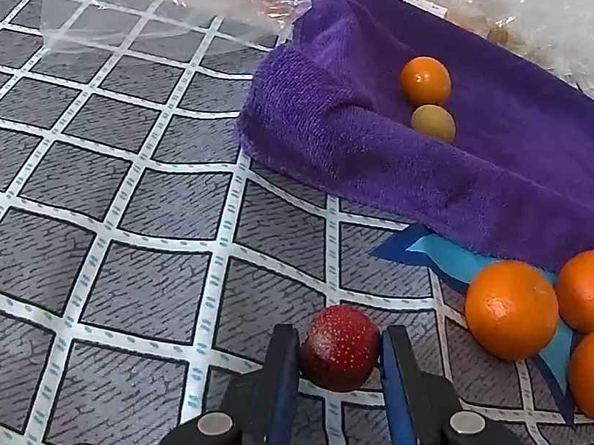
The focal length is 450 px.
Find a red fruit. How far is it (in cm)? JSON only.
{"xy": [342, 347], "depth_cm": 11.0}
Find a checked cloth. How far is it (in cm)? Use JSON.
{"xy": [3, 185], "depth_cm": 13.3}
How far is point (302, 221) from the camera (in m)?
0.18
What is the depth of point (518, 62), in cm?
34.7
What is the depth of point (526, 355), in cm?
15.6
